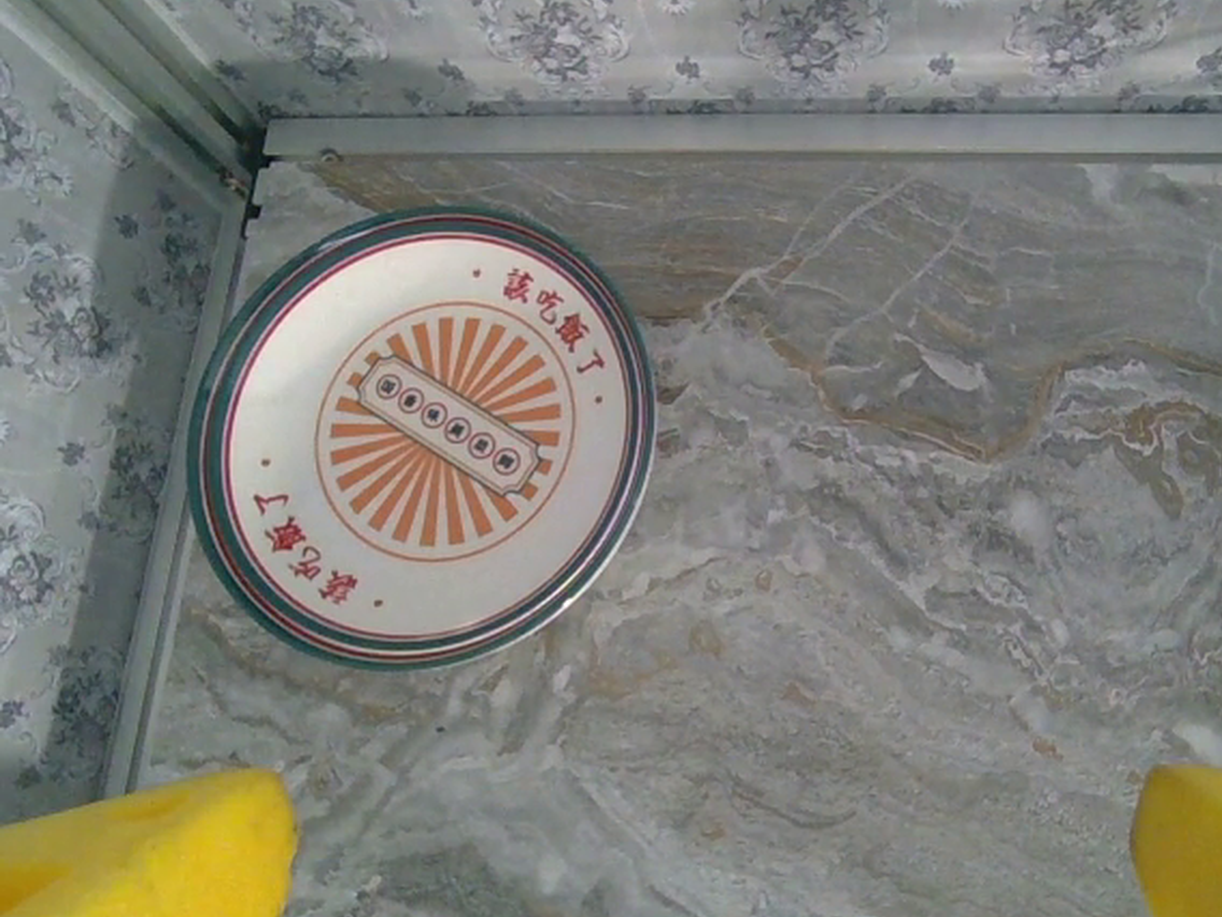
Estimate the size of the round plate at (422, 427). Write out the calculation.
Real size ~ 19.5 cm
Edges: (192, 438), (652, 438)
Size in the image = 652 - 192 = 460 px
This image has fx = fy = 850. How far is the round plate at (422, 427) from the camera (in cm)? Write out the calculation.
Distance = focal length * real size / size in the image = 850 * 19.5 / 460 = 36.0 cm
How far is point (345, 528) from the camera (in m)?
0.346
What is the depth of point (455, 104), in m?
0.430
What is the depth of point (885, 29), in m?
0.362
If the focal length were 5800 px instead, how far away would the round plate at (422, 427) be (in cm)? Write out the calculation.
Distance = focal length * real size / size in the image = 5800 * 19.5 / 460 = 245.9 cm
